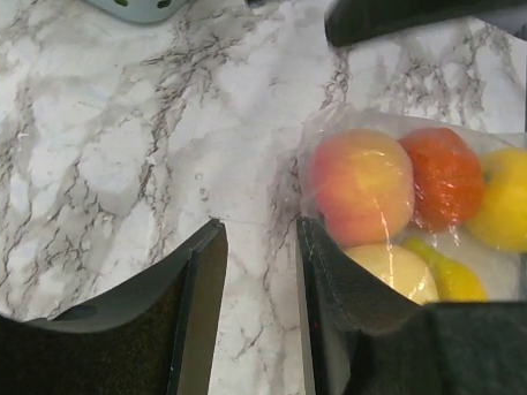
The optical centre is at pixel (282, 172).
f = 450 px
Input: What move, in cm along the camera axes (x right, y down, z forward), would bring the gripper's fingertips exactly to the yellow lemon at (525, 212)?
Output: (18.5, 1.1, 17.9)
